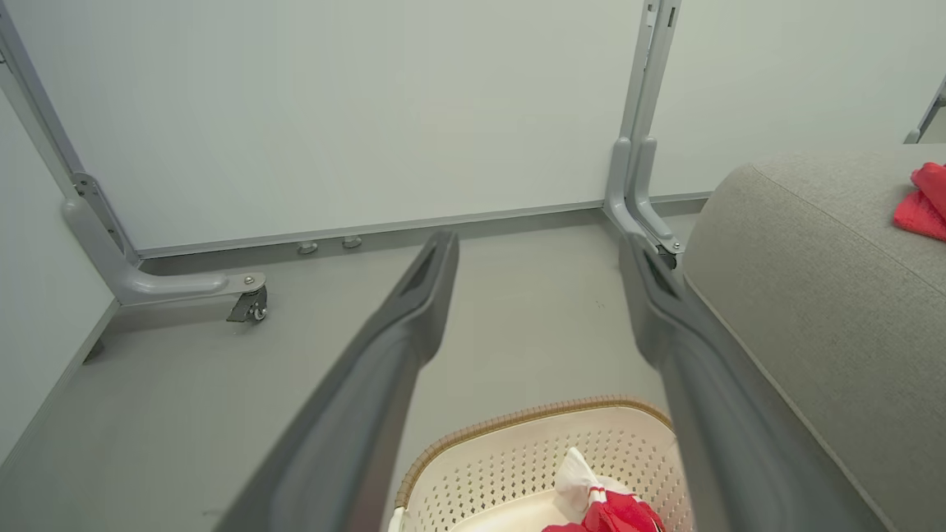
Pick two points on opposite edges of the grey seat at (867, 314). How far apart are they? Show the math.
True span ~ 43.2 cm
Endpoints: (865, 153), (871, 504)
Apparent span = sqrt((871 - 865)**2 + (504 - 153)**2) = 351 px
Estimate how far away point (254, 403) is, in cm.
56.2
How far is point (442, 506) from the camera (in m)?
0.413
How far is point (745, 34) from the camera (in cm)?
82.2
